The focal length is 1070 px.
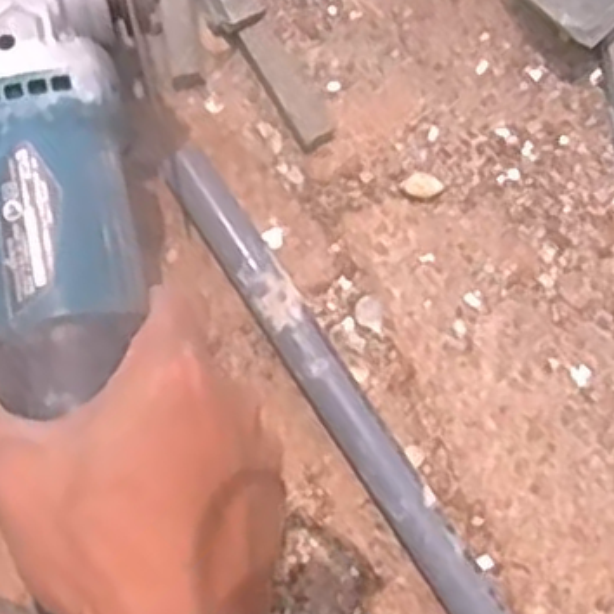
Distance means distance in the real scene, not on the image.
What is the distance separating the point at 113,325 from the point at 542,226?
9.64 inches

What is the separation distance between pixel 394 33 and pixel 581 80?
0.094 metres

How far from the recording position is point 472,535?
1.631 feet

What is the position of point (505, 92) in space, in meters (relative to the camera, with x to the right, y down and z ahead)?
(0.098, -0.105, 0.521)

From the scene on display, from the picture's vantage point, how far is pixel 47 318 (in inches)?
13.56

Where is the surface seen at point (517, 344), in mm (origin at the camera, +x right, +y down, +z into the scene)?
(98, 16, 507)

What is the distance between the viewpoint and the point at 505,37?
52.4cm

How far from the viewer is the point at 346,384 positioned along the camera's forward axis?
0.480 meters

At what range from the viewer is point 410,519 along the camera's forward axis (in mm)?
477

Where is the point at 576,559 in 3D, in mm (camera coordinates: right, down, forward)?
(118, 110, 493)

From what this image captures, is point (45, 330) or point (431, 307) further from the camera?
point (431, 307)

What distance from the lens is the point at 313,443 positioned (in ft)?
1.640

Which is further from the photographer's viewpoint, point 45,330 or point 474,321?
point 474,321

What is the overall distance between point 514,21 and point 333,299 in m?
0.166

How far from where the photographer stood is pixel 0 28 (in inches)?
14.16

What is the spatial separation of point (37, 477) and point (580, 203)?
306 mm

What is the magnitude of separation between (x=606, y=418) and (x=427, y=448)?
8.3cm

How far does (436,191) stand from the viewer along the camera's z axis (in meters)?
0.510

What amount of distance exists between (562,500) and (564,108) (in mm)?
183

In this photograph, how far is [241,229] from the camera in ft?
1.600
